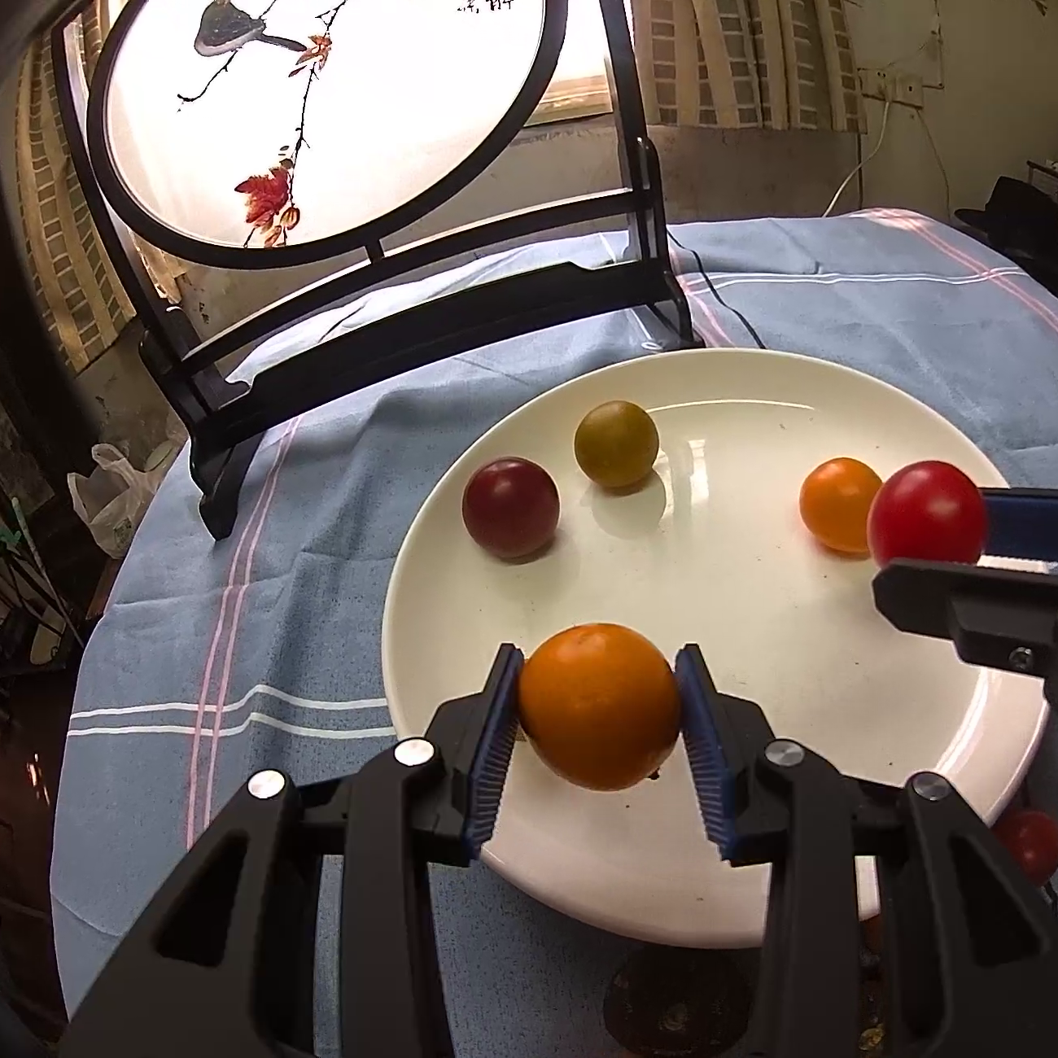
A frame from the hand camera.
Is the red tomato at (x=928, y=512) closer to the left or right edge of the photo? Right
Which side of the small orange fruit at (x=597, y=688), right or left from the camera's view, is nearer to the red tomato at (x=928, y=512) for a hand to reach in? Right
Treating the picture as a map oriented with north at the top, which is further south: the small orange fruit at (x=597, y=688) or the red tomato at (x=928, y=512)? The small orange fruit
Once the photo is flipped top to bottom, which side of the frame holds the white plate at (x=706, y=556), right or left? Right
